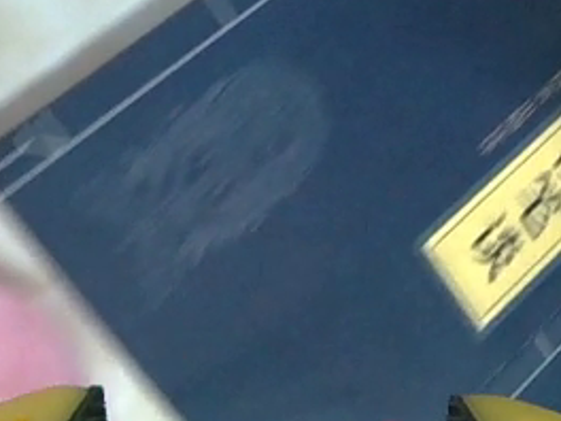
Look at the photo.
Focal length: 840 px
**Guess how far point (553, 26) is from the lens. Reply in plain English.**
Around 235 millimetres.

**point (381, 75) further than 100 millimetres from cam
Return a boolean.**
true

**What distance is point (298, 266) from the camera at? Reply in plain English.**
Its depth is about 211 millimetres.

**What's the distance to point (383, 237) from the camera position? Reply in plain English.**
Point (383, 237) sits about 220 millimetres away.

**What's the camera's distance to point (321, 160)? Reply in plain English.**
211 millimetres or so.

**Point (321, 160) to point (381, 75), how far? Reply in plain English.**
The distance is about 28 millimetres.

**Measure point (500, 47) to point (298, 266), straight line. Reply in plain English.**
About 83 millimetres, straight-line.

